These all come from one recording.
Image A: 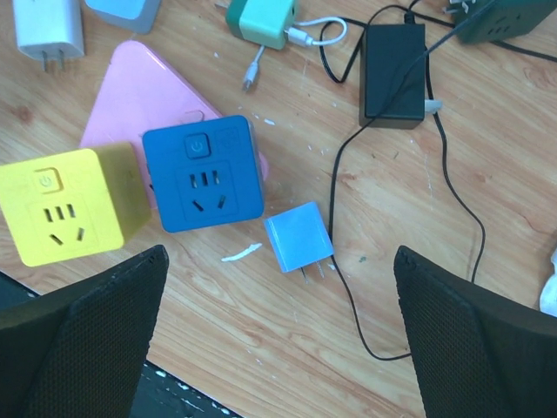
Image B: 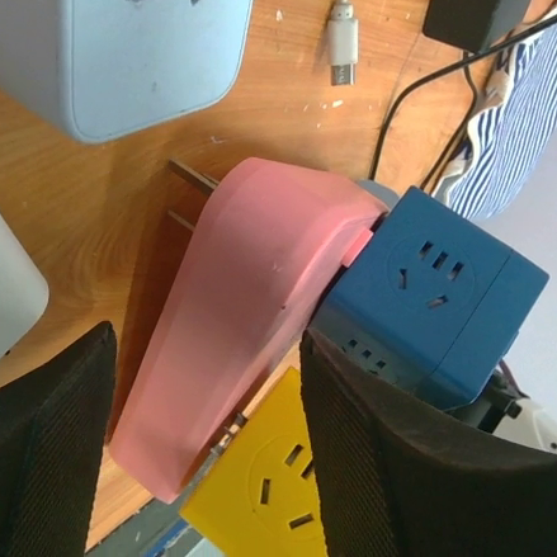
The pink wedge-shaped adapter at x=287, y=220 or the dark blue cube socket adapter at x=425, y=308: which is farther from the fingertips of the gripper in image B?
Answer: dark blue cube socket adapter
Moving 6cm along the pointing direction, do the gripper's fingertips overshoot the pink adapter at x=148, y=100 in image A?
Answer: No
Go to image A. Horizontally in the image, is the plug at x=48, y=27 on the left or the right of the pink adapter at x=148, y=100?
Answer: left
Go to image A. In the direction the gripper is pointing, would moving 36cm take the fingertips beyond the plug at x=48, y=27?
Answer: Yes
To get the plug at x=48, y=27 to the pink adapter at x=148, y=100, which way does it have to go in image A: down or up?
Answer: down
